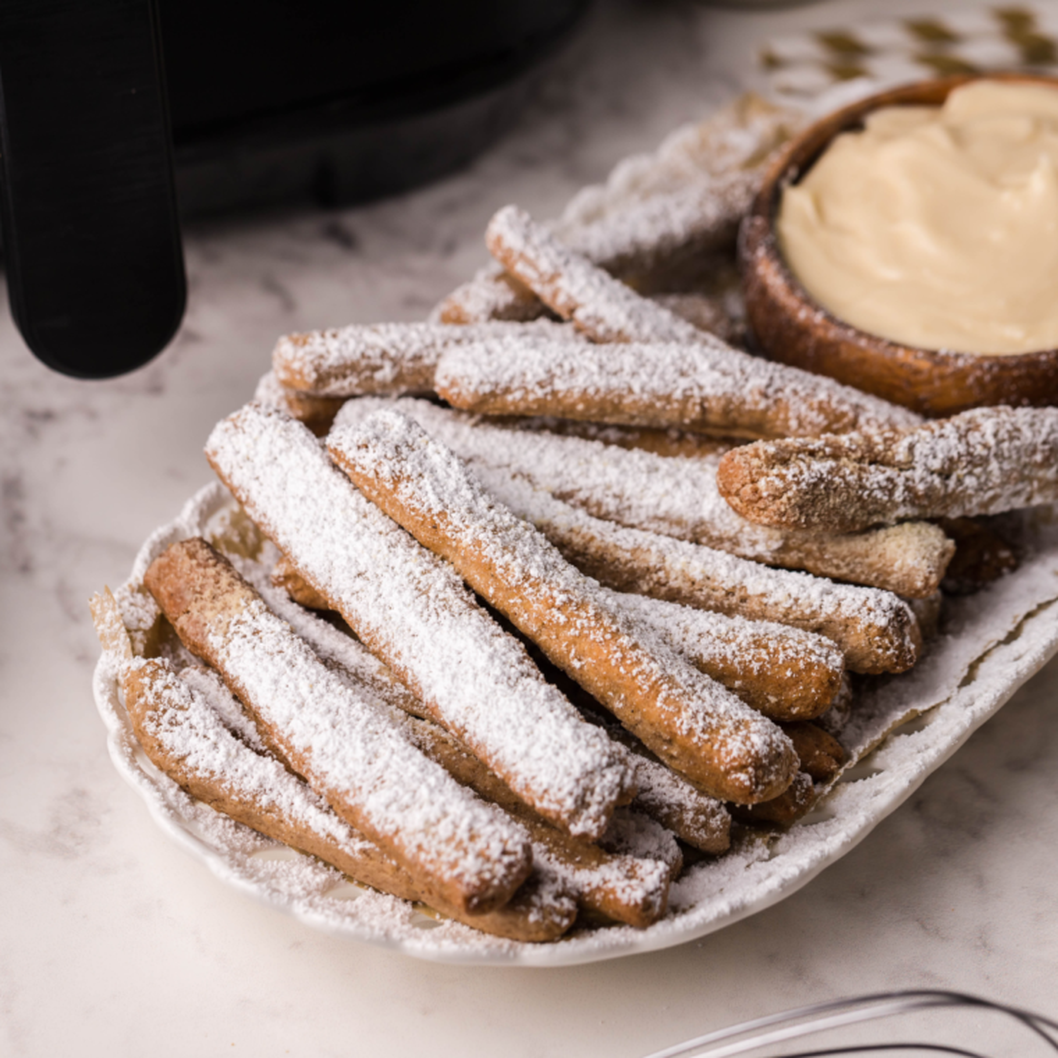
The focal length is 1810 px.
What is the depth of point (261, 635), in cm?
31.7
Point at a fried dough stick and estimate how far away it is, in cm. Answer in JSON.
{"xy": [682, 503], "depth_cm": 33.6}
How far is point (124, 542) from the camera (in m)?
0.390
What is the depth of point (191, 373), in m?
0.430
